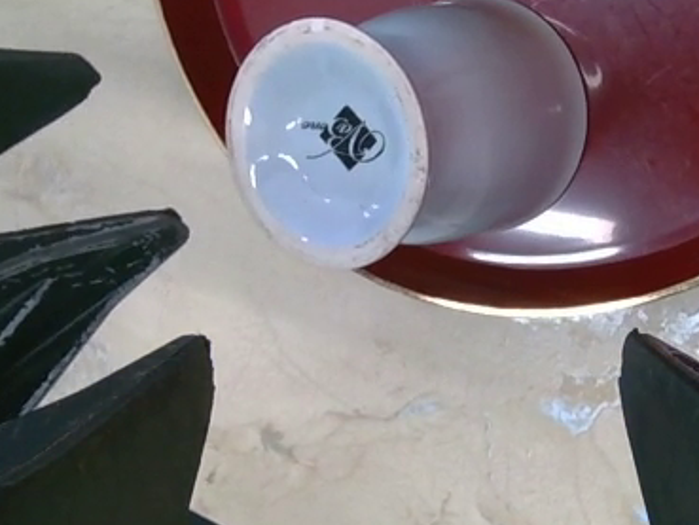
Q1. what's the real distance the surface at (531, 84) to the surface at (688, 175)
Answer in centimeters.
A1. 6.5

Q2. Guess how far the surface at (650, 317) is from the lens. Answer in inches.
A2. 10.1

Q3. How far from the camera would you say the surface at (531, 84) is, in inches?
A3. 8.5

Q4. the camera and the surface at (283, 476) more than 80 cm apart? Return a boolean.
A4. false

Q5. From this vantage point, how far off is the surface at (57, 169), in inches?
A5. 16.9

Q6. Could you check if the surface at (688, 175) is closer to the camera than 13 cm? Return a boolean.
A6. false

